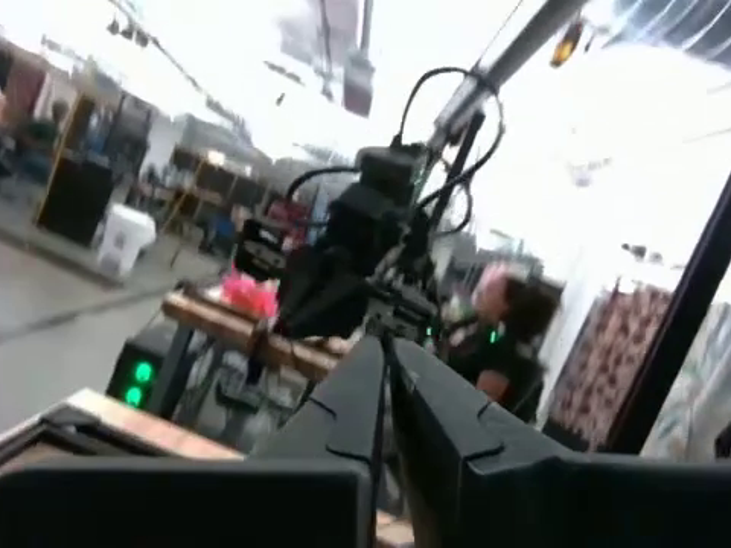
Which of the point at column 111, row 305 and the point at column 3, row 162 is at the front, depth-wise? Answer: the point at column 111, row 305
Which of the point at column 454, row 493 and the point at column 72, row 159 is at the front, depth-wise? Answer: the point at column 454, row 493
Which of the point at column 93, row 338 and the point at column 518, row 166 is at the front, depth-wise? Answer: the point at column 93, row 338
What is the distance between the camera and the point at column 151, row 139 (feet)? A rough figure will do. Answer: around 17 ft
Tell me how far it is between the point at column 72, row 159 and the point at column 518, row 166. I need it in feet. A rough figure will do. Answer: around 15 ft
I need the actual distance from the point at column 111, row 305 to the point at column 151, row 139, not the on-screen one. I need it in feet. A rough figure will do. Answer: around 7 ft
